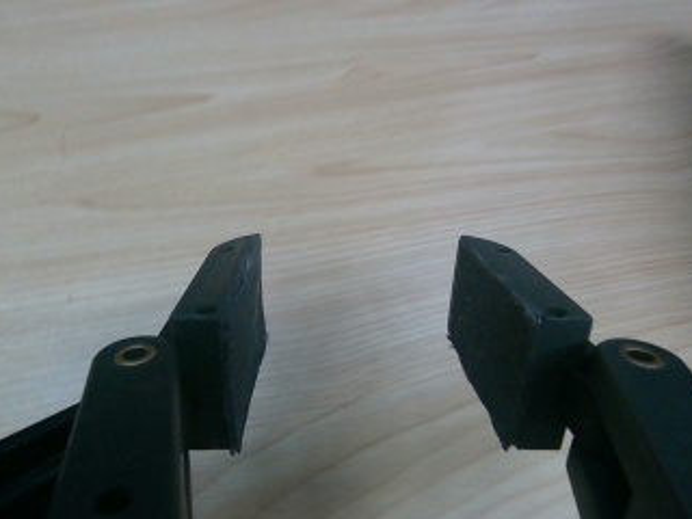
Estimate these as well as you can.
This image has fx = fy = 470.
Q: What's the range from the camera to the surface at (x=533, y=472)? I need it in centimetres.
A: ~14.2 centimetres
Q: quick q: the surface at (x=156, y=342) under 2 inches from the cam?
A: no
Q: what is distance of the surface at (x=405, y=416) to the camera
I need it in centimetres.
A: ~14.6 centimetres
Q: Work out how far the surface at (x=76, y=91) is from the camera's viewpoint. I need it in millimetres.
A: ~200 millimetres
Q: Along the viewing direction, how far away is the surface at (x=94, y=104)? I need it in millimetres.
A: ~197 millimetres
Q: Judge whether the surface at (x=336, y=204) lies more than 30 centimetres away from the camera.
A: no
